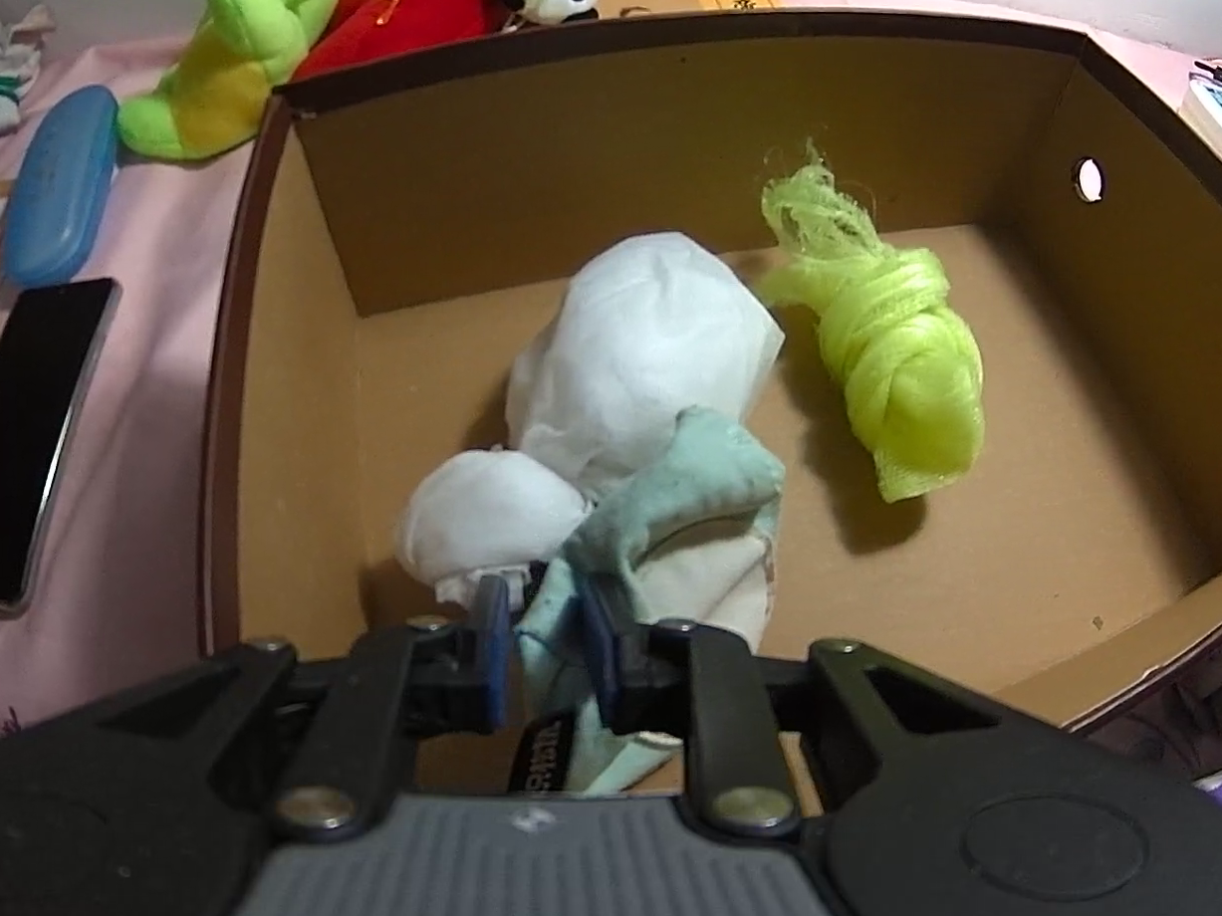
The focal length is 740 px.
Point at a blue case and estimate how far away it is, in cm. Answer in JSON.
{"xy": [56, 197], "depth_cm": 33.5}
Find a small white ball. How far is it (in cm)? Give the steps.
Pixel: (486, 517)
Endpoints: (433, 591), (533, 460)
Span in the image = √((533 − 433)² + (591 − 460)²) = 165 px
Real span ≈ 4.4 cm
Distance from the camera = focal length × real span ÷ span in the image = 740 × 4.4 ÷ 165 = 19.7 cm
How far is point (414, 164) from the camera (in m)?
0.241
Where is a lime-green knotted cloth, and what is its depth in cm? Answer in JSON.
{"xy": [903, 366], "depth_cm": 21.7}
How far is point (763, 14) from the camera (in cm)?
21.5
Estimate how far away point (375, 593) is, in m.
0.228
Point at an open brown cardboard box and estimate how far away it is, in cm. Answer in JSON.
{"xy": [236, 307], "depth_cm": 15.9}
